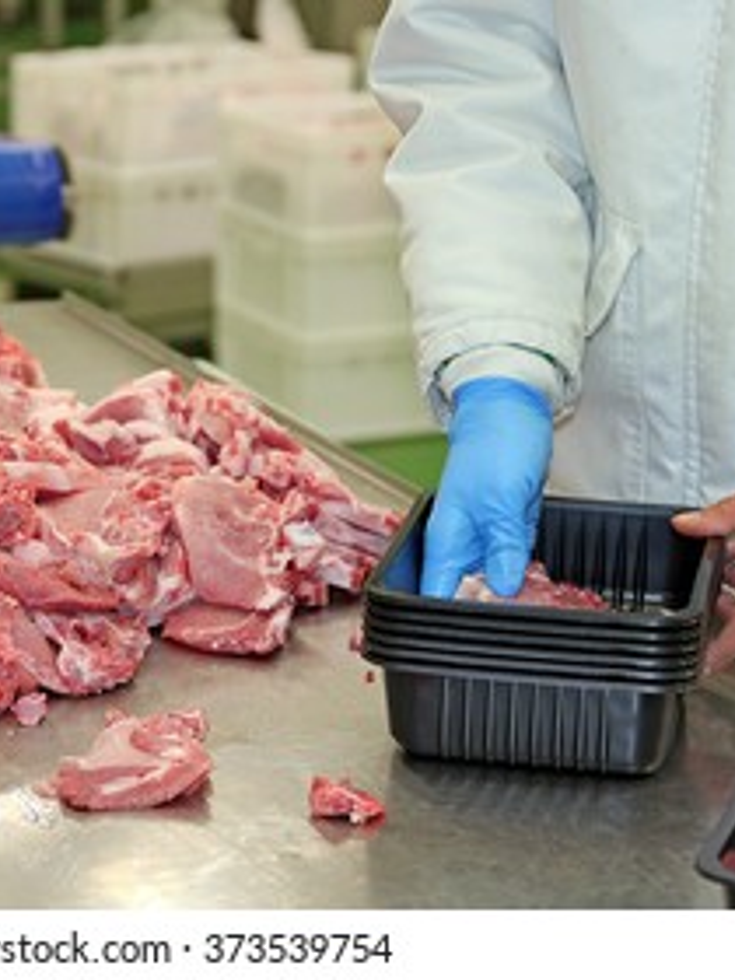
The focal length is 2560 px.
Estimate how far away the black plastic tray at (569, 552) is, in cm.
211.5
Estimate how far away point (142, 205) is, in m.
5.660
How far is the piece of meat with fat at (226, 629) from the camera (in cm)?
219.5
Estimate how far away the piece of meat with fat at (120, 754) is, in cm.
189.9
